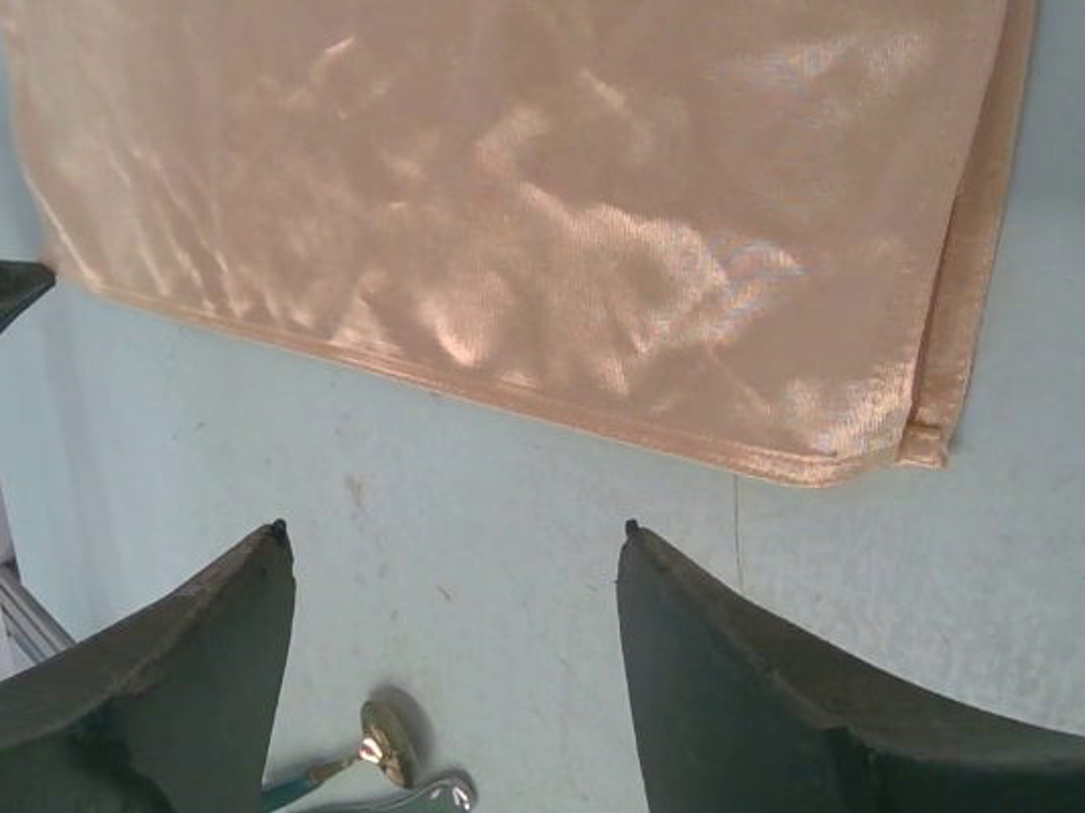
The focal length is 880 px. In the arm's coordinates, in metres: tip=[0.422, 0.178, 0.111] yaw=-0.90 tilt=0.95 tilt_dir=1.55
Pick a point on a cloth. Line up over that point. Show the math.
Cloth: pixel (590, 185)
Spot straight below the gripper: (746, 416)
Error right in the image ≈ -0.049 m
Error up in the image ≈ 0.052 m
Image right, in the arm's axes = (cos(yaw), sin(yaw)) = (cos(-0.90), sin(-0.90)) = (0.622, -0.783)
Image up, in the arm's axes = (-sin(yaw), cos(yaw)) = (0.783, 0.622)
Move = error right × image right + error up × image up = -0.049 × (0.622, -0.783) + 0.052 × (0.783, 0.622) = (0.010, 0.071) m
Goal = tip + move = (0.422, 0.178) + (0.010, 0.071) = (0.432, 0.249) m
Length of the move = √(0.010² + 0.071²) = 0.072 m
Lined up already (within 0.02 m)? 0.072 ≥ 0.02, so no
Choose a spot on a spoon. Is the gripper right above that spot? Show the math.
Spoon: pixel (445, 799)
Spot straight below the gripper: (746, 416)
Error right in the image ≈ -0.111 m
Error up in the image ≈ -0.189 m
Image right, in the arm's axes = (cos(yaw), sin(yaw)) = (cos(-0.90), sin(-0.90)) = (0.622, -0.783)
Image up, in the arm's axes = (-sin(yaw), cos(yaw)) = (0.783, 0.622)
Move = error right × image right + error up × image up = -0.111 × (0.622, -0.783) + (-0.189) × (0.783, 0.622) = (-0.217, -0.031) m
Goal = tip + move = (0.422, 0.178) + (-0.217, -0.031) = (0.205, 0.147) m
Length of the move = √((-0.217)² + (-0.031)²) = 0.219 m
Lined up (within 0.02 m)? 0.219 ≥ 0.02, so no
